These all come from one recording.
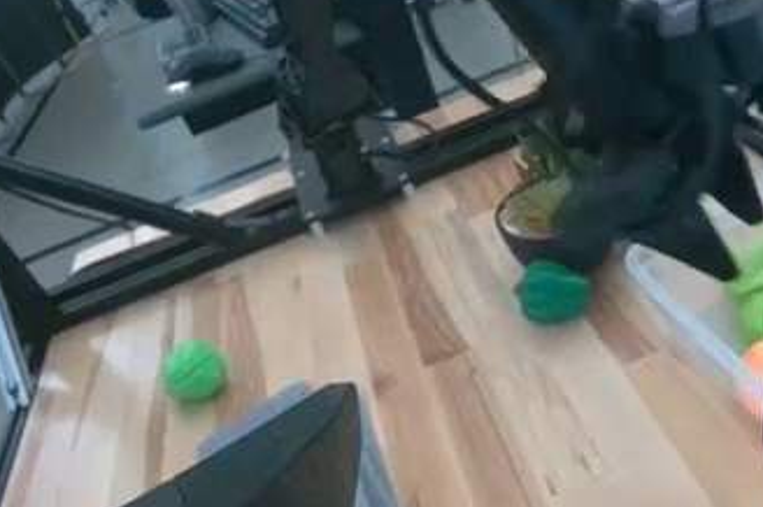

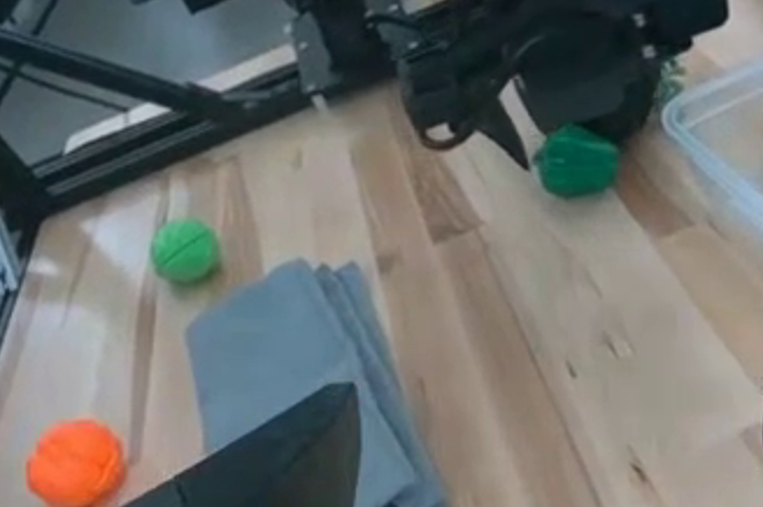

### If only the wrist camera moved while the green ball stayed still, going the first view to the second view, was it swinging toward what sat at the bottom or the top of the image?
the bottom

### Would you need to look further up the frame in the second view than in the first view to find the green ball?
yes

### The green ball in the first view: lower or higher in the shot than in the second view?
lower

